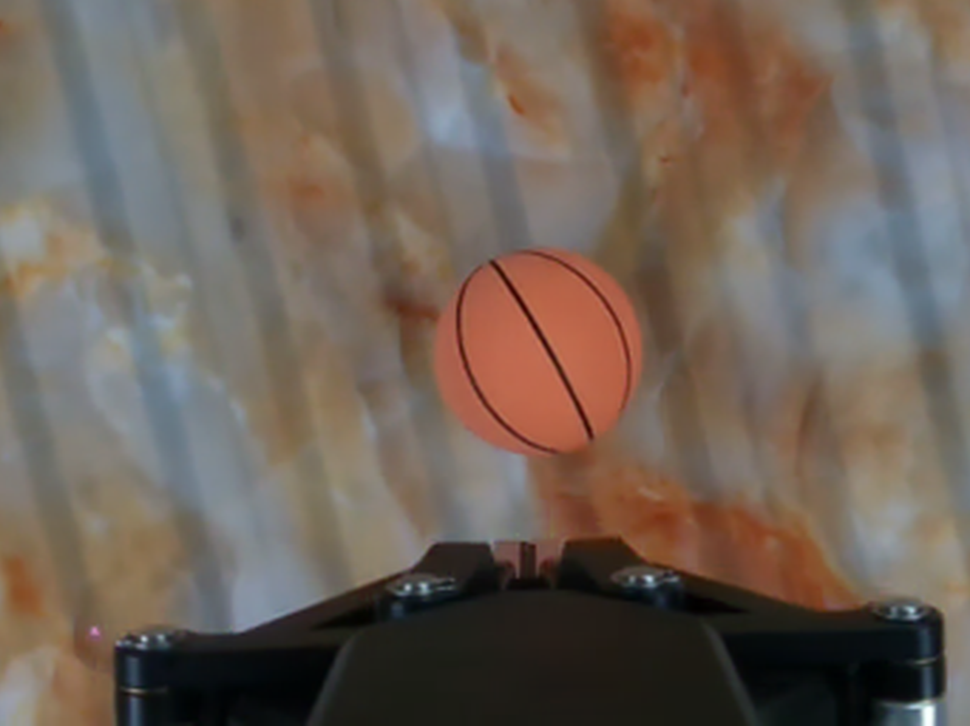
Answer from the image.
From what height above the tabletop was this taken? Approx. 401 mm
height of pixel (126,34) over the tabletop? Approx. 0 mm
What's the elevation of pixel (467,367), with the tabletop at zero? Approx. 51 mm
